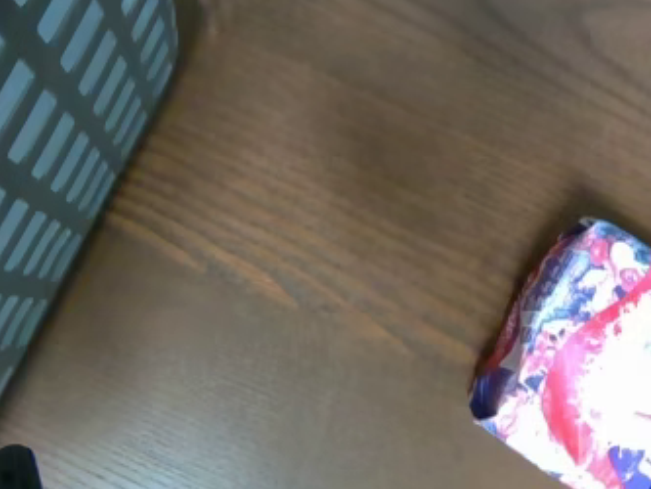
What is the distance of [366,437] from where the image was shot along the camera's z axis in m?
0.368

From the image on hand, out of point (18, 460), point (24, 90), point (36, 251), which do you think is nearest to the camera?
point (18, 460)

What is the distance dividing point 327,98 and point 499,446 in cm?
23.7

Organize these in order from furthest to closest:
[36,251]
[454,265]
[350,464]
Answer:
[454,265] > [350,464] > [36,251]

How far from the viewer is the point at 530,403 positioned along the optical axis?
0.318 m

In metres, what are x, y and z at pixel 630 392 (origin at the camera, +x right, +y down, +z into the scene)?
(0.155, 0.075, 0.316)

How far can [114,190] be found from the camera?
1.266ft

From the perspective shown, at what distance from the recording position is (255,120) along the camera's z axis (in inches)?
15.68

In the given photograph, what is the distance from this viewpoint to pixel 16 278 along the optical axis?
294 millimetres

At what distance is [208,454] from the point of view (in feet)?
1.187

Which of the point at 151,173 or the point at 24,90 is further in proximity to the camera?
the point at 151,173

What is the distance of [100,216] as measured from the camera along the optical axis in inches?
15.07

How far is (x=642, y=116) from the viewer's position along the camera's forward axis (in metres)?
0.412

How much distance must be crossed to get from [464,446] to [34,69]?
0.295 meters

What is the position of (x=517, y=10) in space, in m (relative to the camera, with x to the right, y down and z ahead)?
(0.127, -0.155, 0.421)

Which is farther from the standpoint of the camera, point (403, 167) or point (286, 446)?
point (403, 167)

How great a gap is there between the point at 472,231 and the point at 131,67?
0.709 ft

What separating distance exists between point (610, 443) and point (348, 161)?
0.217 m

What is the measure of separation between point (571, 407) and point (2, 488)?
0.290m

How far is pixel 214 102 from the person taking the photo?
1.309ft

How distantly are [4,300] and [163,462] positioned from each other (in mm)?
131

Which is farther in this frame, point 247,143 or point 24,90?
point 247,143

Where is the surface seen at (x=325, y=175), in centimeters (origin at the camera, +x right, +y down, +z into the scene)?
(0.0, -4.3, 39.5)
